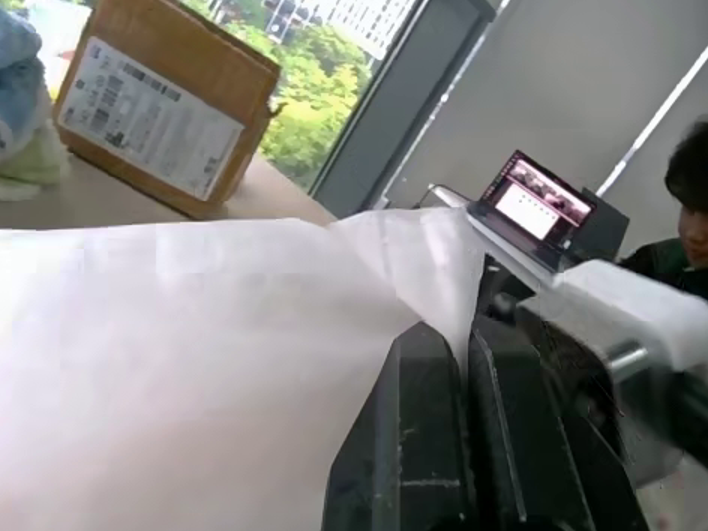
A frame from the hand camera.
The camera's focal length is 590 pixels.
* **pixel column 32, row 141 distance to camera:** 39.4 cm.
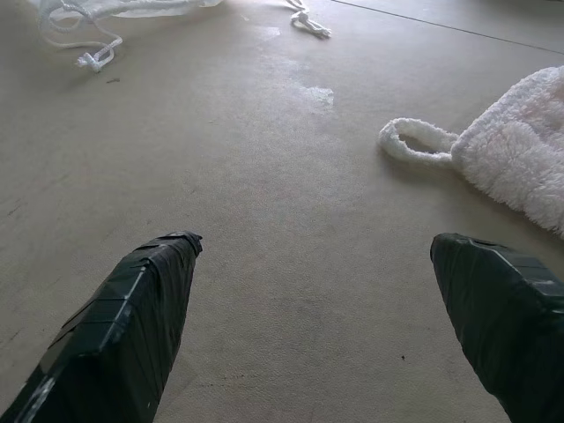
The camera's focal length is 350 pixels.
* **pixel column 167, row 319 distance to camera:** 7.7 cm.
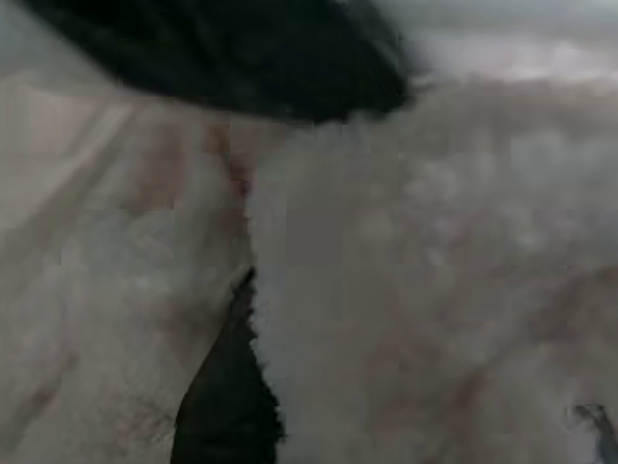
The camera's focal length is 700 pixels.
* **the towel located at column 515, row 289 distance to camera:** 5.7 cm.
